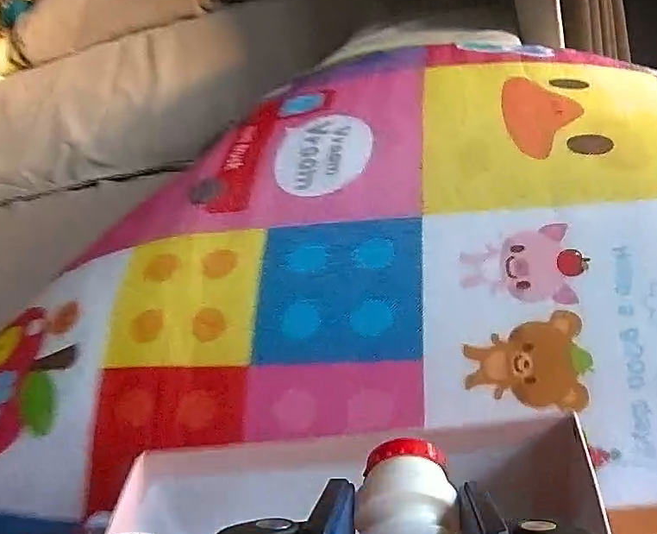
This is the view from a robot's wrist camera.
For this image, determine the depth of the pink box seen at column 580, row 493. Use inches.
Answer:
8.8 inches
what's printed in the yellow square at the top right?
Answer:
a duck-like face with an orange beak
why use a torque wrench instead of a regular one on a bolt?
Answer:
It lets you tighten the bolt to a specified torque, so it's neither too loose nor overtightened.
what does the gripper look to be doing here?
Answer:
handling a bottle at an open box
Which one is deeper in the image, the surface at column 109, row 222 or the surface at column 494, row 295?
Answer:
the surface at column 109, row 222
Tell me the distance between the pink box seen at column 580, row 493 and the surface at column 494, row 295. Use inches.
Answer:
5.9 inches
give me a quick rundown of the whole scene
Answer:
A gripper at the bottom of the frame has a white bottle with a red cap between its fingers, at an open pale box. Behind it is a colorful kids' mat with cartoon animals, a vehicle and dotted squares. Beige upholstered-looking furniture is in the background at the upper left.
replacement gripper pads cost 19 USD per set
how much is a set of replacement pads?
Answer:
19 USD
